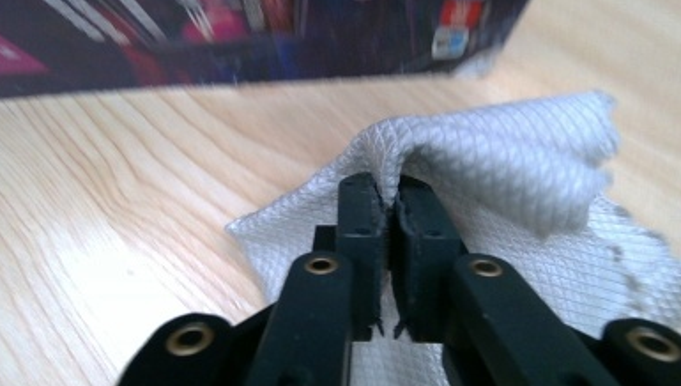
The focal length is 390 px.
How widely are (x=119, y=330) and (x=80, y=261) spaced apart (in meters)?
0.031

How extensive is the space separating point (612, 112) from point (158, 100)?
19.1 centimetres

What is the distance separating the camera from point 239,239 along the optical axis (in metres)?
0.137

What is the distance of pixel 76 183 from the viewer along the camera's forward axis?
0.152m

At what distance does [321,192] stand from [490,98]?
0.096m

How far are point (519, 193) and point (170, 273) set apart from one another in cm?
11.8

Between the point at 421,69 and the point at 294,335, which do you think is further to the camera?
the point at 421,69

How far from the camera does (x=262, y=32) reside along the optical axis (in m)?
0.135

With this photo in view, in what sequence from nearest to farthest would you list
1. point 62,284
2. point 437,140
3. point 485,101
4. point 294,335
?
point 294,335 → point 437,140 → point 62,284 → point 485,101

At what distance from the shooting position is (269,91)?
6.46 inches

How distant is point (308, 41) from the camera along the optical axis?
0.462ft

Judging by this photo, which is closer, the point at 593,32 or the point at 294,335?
the point at 294,335

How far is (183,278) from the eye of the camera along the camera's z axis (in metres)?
0.138

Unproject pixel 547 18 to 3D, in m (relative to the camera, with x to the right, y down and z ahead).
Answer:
(0.095, -0.080, 0.174)

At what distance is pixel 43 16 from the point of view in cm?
12.3

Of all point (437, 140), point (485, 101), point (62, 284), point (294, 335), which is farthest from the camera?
point (485, 101)

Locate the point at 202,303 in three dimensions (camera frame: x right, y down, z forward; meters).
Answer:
(-0.048, 0.039, 0.135)

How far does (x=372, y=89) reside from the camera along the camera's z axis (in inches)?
6.41

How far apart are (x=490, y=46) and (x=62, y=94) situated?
7.04 inches

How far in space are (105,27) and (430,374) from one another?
0.145m

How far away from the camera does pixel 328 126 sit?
0.517 ft

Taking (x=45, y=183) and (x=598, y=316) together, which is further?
(x=45, y=183)

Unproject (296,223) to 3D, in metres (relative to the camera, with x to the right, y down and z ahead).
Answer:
(-0.013, 0.009, 0.110)
